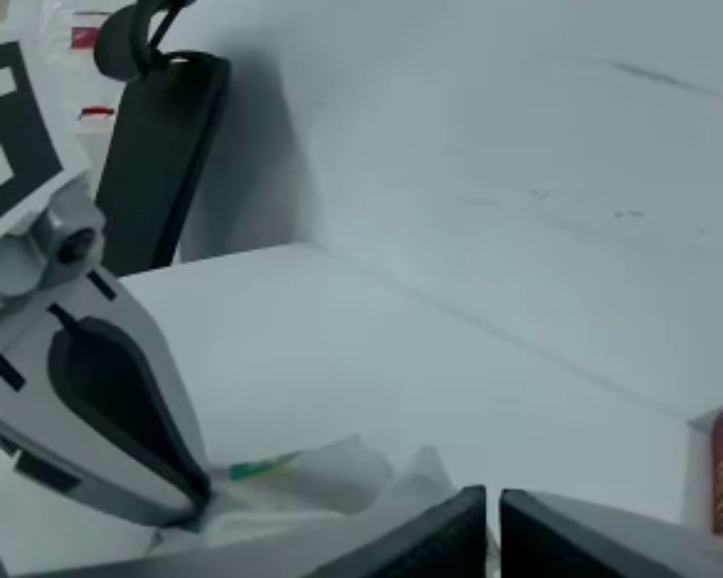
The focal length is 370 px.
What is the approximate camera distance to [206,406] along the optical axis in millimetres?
281

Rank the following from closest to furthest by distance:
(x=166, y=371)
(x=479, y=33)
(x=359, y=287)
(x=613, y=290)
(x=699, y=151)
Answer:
(x=166, y=371), (x=699, y=151), (x=613, y=290), (x=479, y=33), (x=359, y=287)

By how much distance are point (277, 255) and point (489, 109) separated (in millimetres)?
340

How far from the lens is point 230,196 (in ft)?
2.449

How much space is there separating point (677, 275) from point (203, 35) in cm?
95.3

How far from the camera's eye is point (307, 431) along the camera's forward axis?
0.870 feet

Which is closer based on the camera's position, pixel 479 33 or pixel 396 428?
pixel 396 428

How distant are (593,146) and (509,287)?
17.2 cm

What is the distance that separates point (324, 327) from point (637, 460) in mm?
322

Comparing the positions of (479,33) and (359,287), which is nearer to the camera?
(479,33)

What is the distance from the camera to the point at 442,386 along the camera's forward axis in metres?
0.317

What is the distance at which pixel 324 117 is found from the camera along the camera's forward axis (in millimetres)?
528

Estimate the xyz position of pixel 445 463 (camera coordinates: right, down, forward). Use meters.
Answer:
(0.053, 0.121, 0.238)

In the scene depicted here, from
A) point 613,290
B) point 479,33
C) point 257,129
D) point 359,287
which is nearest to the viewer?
point 613,290

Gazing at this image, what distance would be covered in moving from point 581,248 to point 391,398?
233mm

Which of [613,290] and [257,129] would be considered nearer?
[613,290]

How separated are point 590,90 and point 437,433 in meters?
0.337

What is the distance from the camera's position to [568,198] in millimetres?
320

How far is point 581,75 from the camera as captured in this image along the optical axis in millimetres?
286

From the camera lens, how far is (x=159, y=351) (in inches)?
6.96

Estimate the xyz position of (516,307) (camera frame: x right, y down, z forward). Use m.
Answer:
(0.168, 0.019, 0.383)

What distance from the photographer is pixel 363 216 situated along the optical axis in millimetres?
513

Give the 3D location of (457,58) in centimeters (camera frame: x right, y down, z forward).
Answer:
(9.1, -25.7, 37.2)
